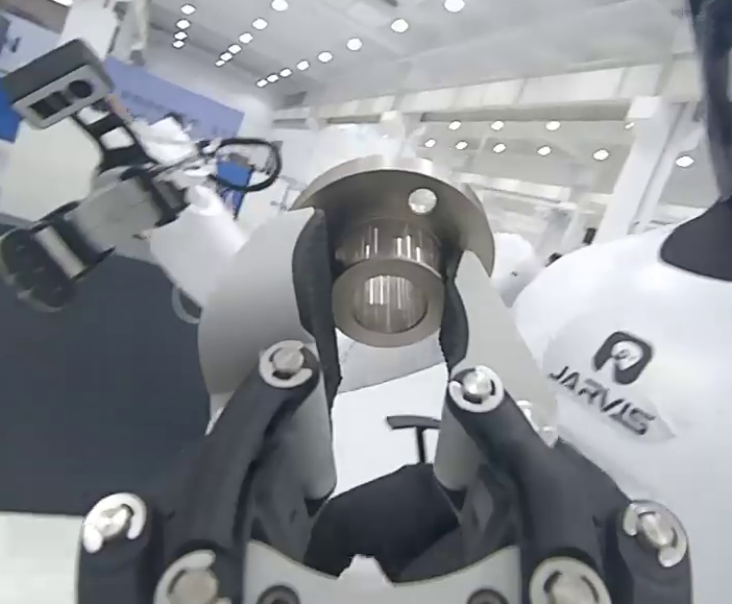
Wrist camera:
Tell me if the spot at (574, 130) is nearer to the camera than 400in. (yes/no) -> yes
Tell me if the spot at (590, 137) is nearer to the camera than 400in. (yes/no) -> yes
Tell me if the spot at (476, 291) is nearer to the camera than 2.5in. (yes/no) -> no
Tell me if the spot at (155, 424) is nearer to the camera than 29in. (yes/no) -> no
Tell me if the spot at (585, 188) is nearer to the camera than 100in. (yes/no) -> no
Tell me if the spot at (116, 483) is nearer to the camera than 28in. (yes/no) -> no
